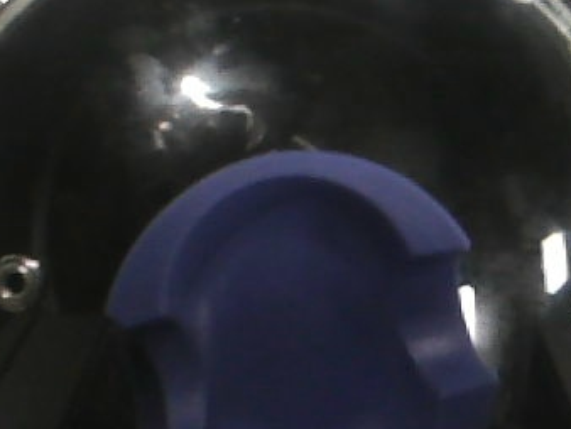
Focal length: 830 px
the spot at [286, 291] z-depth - 12.7 cm
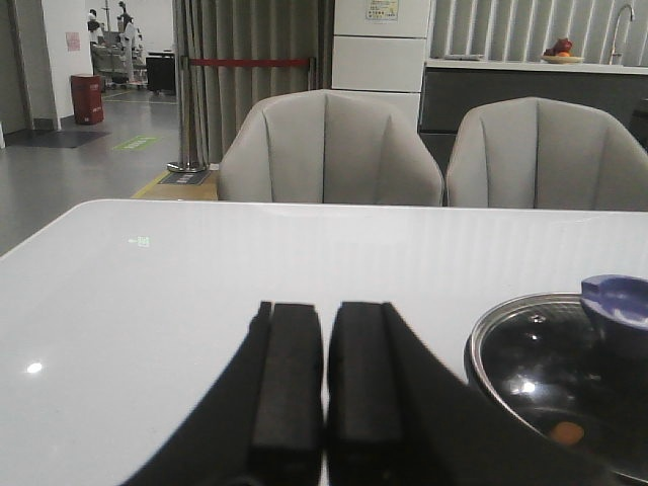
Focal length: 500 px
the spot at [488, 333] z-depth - 34.9 cm
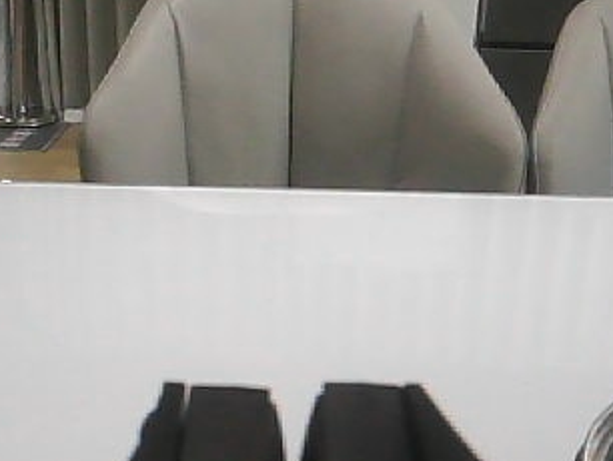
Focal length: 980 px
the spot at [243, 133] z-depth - 114.9 cm
